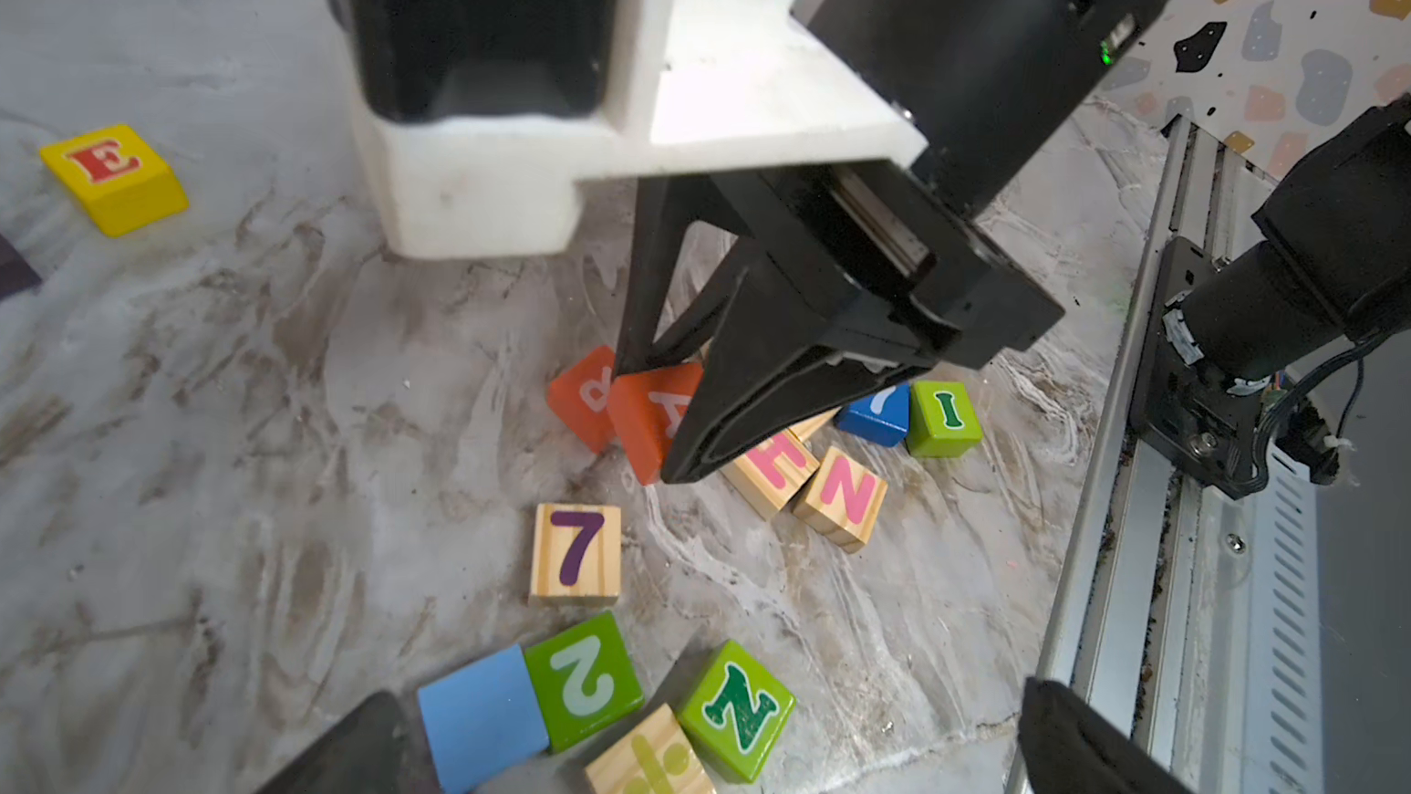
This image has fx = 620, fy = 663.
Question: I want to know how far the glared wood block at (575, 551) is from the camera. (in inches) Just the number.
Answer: 8.3

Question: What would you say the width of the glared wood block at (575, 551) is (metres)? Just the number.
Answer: 0.029

